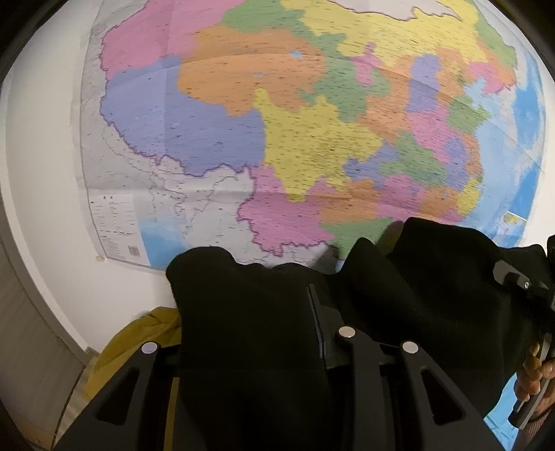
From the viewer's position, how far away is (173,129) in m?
0.212

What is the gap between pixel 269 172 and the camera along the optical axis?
234 millimetres

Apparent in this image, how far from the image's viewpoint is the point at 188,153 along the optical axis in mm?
228

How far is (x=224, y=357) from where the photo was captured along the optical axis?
71mm

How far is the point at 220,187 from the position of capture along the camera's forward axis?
25.0cm

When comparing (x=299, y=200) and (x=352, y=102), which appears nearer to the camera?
(x=352, y=102)

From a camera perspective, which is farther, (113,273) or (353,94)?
(113,273)

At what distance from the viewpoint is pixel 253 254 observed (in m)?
0.297

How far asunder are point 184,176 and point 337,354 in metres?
0.255

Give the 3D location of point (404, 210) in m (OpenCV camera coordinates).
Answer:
(0.165, -0.039, 0.238)

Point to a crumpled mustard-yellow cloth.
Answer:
(139, 333)

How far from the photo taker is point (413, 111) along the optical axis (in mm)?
173

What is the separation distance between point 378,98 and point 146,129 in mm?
280

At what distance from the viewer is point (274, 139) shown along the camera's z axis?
213 mm

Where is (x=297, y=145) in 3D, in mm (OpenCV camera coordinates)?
(23, -103, 215)

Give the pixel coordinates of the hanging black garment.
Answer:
[260, 330]

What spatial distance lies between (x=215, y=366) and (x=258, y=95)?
0.234 m

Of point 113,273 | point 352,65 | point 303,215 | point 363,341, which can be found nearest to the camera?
point 363,341

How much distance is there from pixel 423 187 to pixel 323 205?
13.5 cm
